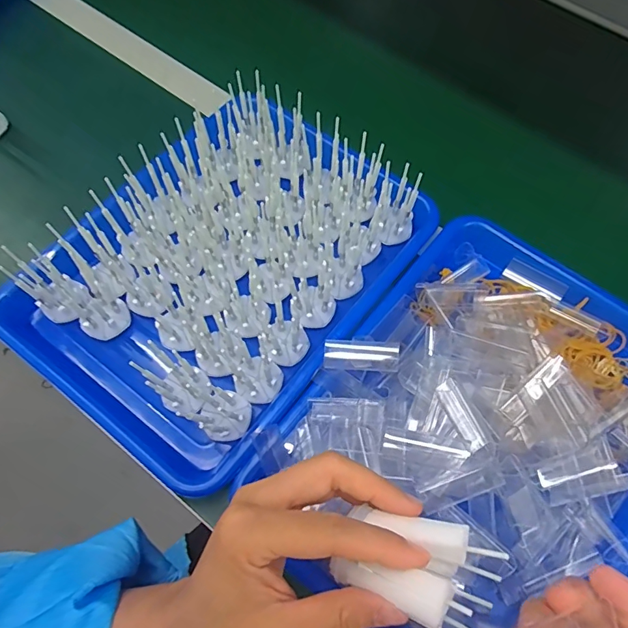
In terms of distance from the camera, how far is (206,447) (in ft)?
1.10

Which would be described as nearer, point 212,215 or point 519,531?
point 519,531

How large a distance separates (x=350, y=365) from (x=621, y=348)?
9.42 inches

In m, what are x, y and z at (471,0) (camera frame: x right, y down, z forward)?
(0.439, -0.853, 1.311)

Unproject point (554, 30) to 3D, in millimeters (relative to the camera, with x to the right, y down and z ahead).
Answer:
(671, -776, 1303)

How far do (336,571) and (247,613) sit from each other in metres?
0.04

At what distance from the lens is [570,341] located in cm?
36.7

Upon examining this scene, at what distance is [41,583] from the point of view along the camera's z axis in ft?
0.81

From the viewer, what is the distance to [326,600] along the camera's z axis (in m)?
0.18

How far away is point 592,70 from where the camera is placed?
4.283 feet

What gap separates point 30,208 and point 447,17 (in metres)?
1.31

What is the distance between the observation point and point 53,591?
23.9cm

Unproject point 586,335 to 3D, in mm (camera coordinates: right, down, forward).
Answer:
(234, 20, 373)

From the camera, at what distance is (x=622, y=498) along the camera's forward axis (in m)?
0.30

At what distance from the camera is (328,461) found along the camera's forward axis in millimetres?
206

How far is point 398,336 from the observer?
35.2cm

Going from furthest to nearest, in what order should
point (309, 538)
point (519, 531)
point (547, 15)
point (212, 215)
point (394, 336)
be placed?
point (547, 15)
point (212, 215)
point (394, 336)
point (519, 531)
point (309, 538)

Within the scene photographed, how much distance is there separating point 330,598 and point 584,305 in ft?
1.06

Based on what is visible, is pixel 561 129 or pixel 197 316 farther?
pixel 561 129

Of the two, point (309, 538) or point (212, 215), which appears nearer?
point (309, 538)

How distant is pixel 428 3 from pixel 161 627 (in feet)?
5.05

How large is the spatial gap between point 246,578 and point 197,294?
0.25m

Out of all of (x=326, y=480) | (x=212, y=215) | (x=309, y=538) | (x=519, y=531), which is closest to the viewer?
(x=309, y=538)
